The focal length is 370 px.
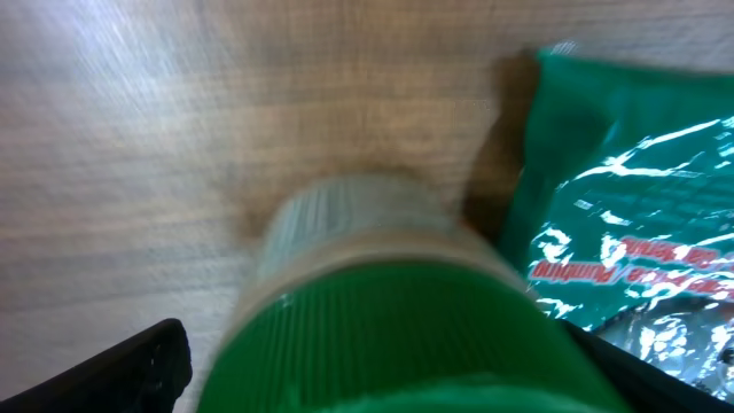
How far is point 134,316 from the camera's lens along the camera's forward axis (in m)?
0.127

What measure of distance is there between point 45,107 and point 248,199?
60 mm

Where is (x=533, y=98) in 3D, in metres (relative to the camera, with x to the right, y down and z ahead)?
(0.051, -0.033, 0.113)

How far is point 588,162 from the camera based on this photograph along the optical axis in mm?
100

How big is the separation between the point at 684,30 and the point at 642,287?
0.078 metres

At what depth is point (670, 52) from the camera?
0.111m

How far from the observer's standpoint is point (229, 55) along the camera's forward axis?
4.05 inches

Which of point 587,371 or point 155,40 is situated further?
point 155,40

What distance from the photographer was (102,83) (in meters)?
0.102

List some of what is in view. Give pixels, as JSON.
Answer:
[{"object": "green-capped container", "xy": [401, 310]}]

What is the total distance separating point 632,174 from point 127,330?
0.547 feet

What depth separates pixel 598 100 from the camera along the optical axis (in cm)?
9.9

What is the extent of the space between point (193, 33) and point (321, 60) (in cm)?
3.5

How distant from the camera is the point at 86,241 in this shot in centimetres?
11.7

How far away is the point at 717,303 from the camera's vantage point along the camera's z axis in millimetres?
120

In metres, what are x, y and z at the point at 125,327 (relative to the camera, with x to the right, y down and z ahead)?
(-0.084, 0.042, 0.128)

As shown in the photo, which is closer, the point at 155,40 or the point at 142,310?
the point at 155,40
